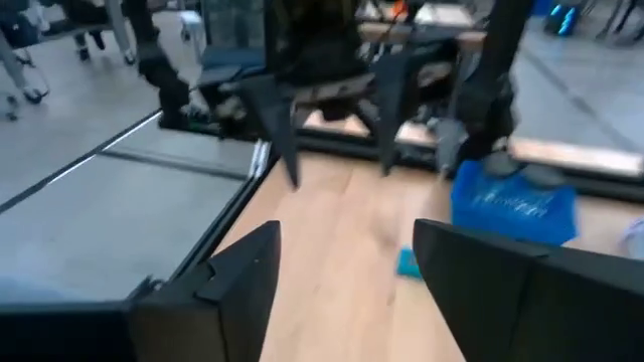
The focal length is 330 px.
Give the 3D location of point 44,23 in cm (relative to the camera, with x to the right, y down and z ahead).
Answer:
(-225.5, -127.3, 265.4)

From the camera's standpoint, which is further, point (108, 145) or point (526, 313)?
point (108, 145)

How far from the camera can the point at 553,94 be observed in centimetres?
327.9

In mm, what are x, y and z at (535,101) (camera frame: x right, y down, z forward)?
(2066, -753, 3116)

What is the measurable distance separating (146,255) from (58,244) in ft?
1.361

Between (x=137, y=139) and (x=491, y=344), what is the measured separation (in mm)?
2472

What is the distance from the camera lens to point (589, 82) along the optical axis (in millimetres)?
3514

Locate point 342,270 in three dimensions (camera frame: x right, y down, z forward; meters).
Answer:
(0.028, 0.115, 0.412)

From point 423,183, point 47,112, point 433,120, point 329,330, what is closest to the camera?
point 329,330

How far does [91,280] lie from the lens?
1.282 metres

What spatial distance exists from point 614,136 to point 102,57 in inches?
191.90

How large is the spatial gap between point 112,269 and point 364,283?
4.318ft

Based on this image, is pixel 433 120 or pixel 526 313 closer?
pixel 526 313

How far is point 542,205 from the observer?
451 millimetres

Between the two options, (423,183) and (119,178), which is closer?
(423,183)

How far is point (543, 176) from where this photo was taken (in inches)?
16.32

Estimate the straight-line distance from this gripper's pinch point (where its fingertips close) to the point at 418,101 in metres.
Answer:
0.164

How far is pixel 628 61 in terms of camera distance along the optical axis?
4100mm

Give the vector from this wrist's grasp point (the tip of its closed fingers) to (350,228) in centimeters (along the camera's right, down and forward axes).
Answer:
(3.3, 5.3, 36.4)

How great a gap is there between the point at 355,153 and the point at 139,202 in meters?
1.445

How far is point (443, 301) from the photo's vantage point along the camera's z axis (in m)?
0.088

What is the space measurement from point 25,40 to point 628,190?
3.557 metres

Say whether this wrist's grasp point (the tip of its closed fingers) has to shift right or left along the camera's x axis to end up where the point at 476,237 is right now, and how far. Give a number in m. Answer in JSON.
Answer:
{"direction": "right", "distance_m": 0.028}

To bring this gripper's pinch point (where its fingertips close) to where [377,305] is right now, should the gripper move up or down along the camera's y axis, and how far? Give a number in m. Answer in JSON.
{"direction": "down", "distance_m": 0.125}

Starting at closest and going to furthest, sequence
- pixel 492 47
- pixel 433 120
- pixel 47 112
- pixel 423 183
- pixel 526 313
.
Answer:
pixel 526 313 < pixel 492 47 < pixel 423 183 < pixel 433 120 < pixel 47 112

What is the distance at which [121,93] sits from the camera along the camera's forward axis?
9.143 feet

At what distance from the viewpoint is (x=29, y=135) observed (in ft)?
7.134
